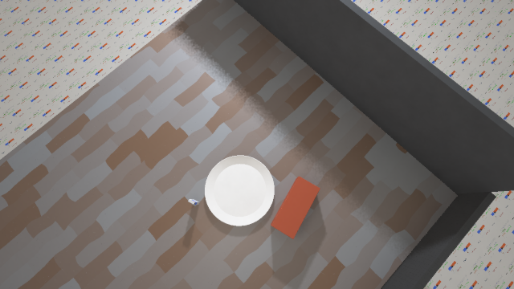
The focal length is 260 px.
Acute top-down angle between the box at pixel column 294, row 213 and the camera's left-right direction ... 59°
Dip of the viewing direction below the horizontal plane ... 76°
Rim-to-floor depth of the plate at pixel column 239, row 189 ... 0.014 metres
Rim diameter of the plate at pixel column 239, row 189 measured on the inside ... 0.221 metres
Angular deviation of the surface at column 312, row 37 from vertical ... 0°
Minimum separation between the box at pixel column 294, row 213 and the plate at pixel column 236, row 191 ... 0.028 metres
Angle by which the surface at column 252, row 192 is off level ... 0°
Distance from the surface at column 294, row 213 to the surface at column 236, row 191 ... 0.201 metres
